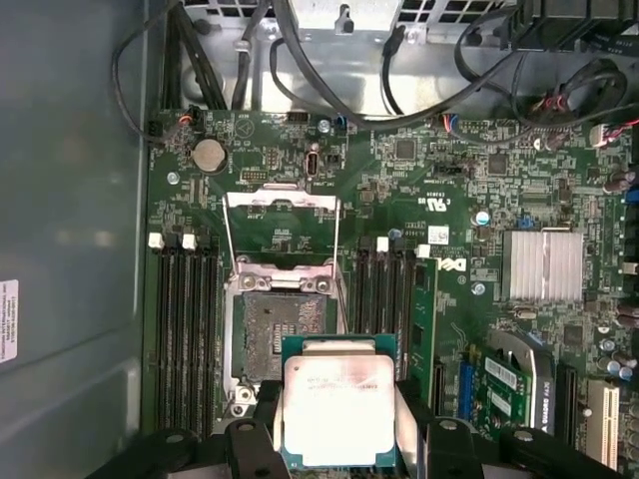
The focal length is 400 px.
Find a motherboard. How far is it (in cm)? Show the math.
Location: (296, 222)
Opposite edges: (144, 276), (629, 301)
Apparent size = √((629 - 144)² + (301 - 276)²) = 486 px
Actual size ≈ 30.6 cm
Depth = focal length · actual size / apparent size = 400 · 30.6 / 486 = 25.2 cm
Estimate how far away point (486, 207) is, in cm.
24.8
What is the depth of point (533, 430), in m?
0.108
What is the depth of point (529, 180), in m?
0.247
